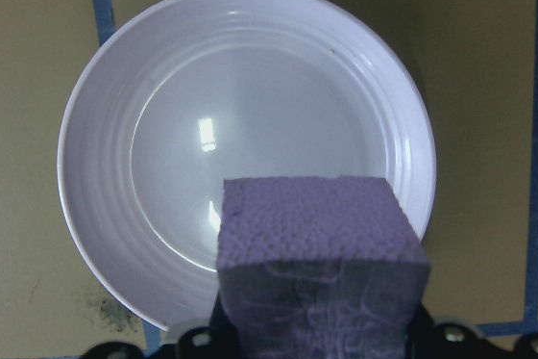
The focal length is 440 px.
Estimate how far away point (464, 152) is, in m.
0.257
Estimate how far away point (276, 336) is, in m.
0.121
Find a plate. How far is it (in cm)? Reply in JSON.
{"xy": [231, 80], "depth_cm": 24.3}
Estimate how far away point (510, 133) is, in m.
0.255
